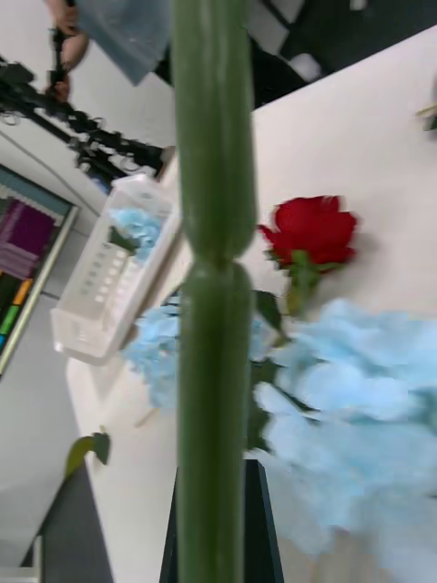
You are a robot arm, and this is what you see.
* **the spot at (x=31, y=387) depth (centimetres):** 241.1
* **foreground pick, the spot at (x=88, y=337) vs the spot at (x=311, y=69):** spot at (x=88, y=337)
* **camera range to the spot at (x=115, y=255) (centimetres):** 89.8
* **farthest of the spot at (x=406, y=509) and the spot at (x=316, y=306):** spot at (x=316, y=306)
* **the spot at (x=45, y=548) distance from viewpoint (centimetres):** 254.4
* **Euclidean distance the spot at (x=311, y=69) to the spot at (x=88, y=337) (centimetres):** 195.6
